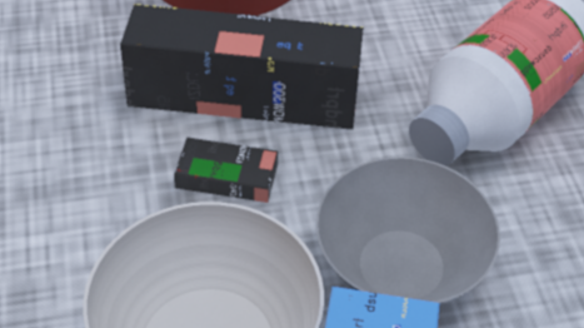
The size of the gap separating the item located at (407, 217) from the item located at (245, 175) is 4 cm.
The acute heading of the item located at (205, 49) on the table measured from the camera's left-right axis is 7 degrees.
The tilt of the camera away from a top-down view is 41 degrees.
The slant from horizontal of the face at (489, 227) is 63 degrees.
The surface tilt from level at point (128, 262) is 68 degrees.
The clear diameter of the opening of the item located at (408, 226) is 9 cm.
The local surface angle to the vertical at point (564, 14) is 71 degrees.
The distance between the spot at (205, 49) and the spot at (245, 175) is 7 cm.
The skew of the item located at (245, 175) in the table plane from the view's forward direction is 81 degrees.
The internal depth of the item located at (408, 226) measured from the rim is 3 cm.
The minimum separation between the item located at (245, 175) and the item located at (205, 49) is 3 cm.
